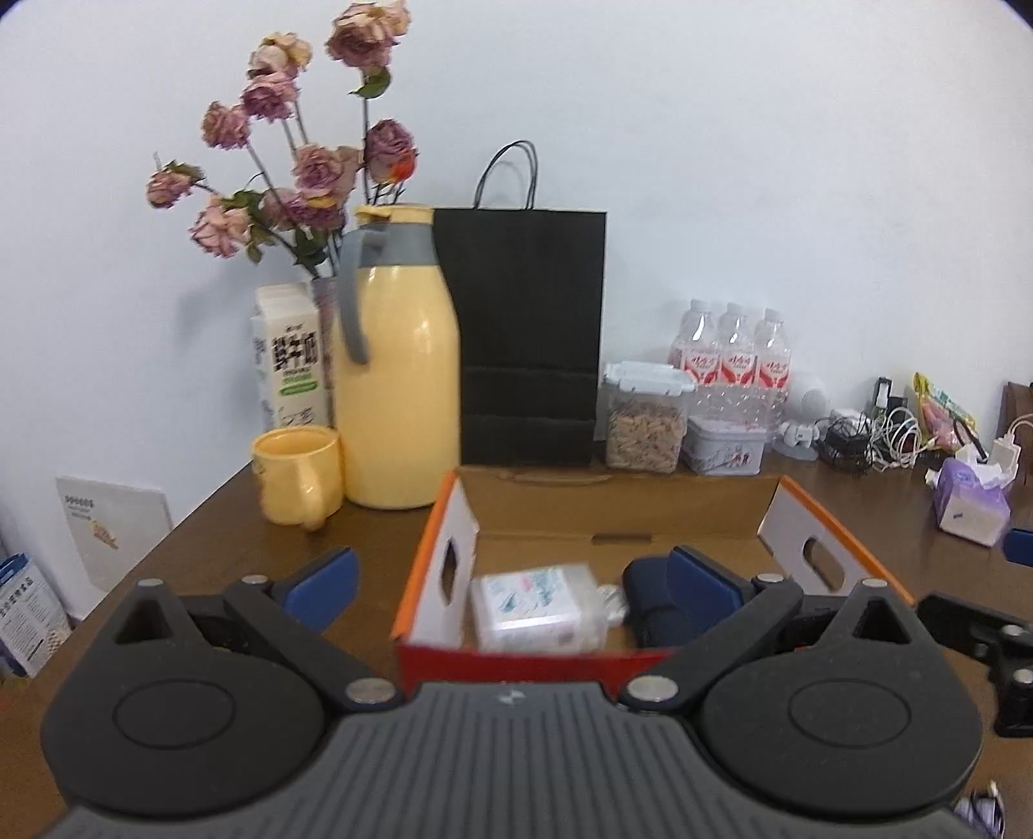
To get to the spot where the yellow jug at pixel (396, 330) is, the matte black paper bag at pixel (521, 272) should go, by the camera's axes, 12.2 centimetres to the left, 9.7 centimetres down and 12.2 centimetres back.
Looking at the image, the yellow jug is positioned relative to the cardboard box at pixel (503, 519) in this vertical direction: up.
